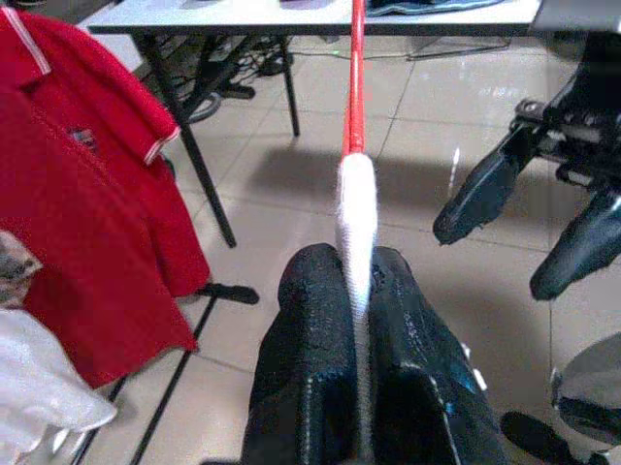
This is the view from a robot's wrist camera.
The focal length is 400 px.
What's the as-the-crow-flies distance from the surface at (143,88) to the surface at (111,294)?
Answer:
around 15.3 inches
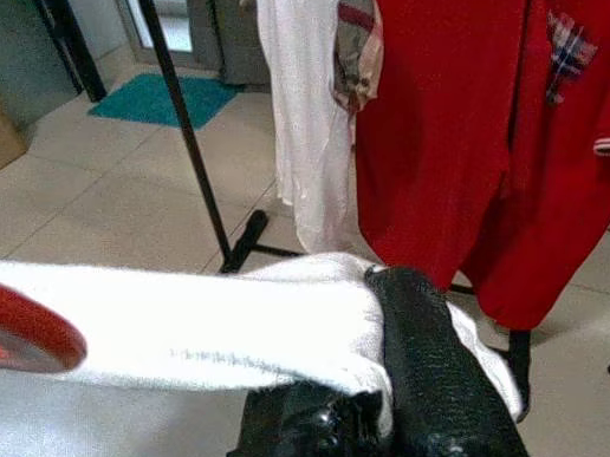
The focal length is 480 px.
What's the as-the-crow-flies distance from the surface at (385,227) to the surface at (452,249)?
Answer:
around 6.5 inches
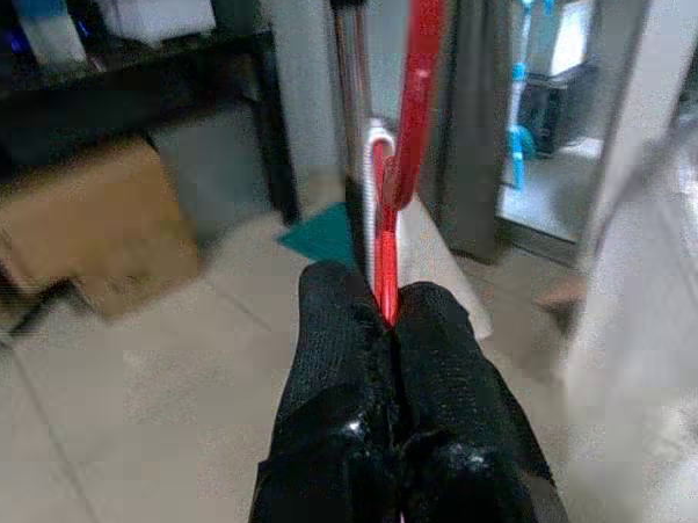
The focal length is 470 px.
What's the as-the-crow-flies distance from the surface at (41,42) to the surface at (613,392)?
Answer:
around 51.2 inches
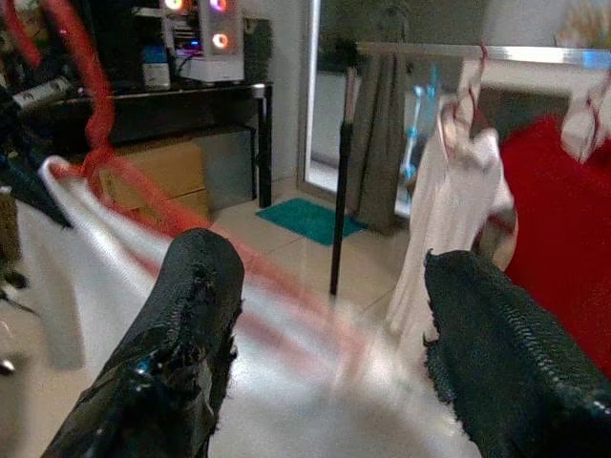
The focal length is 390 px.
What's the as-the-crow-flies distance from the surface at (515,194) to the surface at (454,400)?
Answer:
around 28.2 inches
